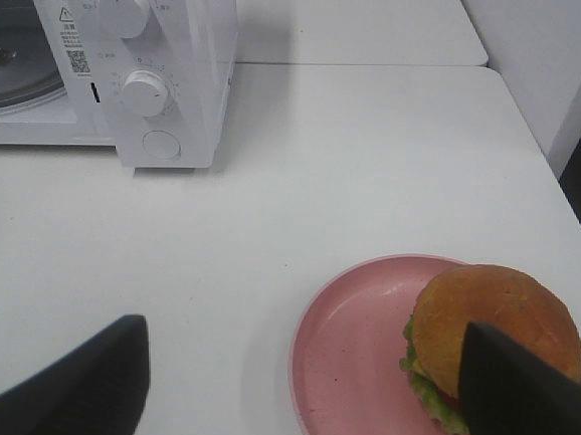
[request] What tool-frame translation puts the tip on the microwave at (160,70)? I need it in millimeters.
[reply] 122mm left, 39mm up, 357mm forward
[request] In the hand cam, gripper up or down to aim squarely at the pink plate at (350,373)?
[reply] down
[request] What forward distance along the gripper's pointing direction separates the fingertips from the burger at (496,299)? I need it in millimeters.
[reply] 160mm
[request] How should I move, left or right, to get my gripper in line with the burger at (496,299)?
[reply] right
[request] how much do we shift the wrist sideways to center the fingers on the pink plate at (350,373)
I need it in millimeters.
[reply] 33mm right
